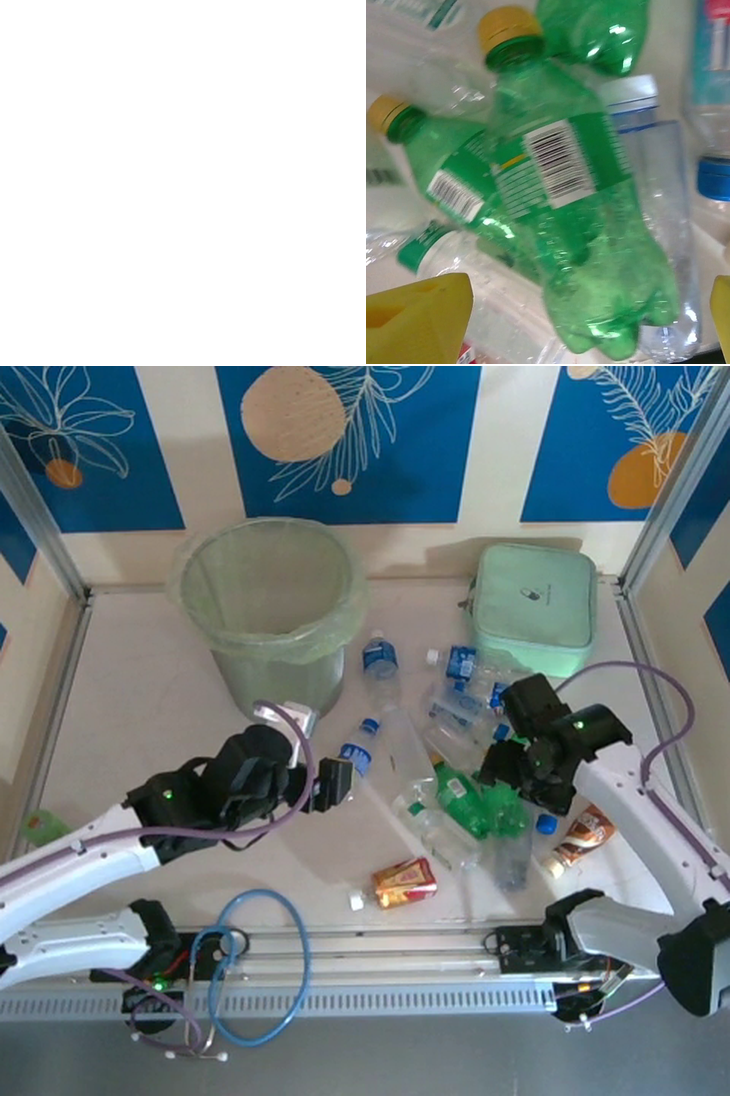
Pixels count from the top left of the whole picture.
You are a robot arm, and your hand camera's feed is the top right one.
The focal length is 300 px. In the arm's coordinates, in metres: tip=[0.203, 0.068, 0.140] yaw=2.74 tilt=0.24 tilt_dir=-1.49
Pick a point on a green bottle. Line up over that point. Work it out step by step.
Green bottle: pixel (574, 220)
Where the gripper would land: (599, 249)
Offset right in the image ≈ -0.010 m
Offset up in the image ≈ 0.012 m
Image right, in the arm's axes = (cos(yaw), sin(yaw)) = (cos(2.74), sin(2.74)) = (-0.920, 0.391)
Image up, in the arm's axes = (-sin(yaw), cos(yaw)) = (-0.391, -0.920)
Move = offset right × image right + offset up × image up = -0.010 × (-0.920, 0.391) + 0.012 × (-0.391, -0.920) = (0.005, -0.015) m
Target = tip + move = (0.203, 0.068) + (0.005, -0.015) = (0.208, 0.053) m
Distance to move = √(0.005² + (-0.015)²) = 0.016 m
Already lined up (within 0.02 m)? 0.016 < 0.02, so yes
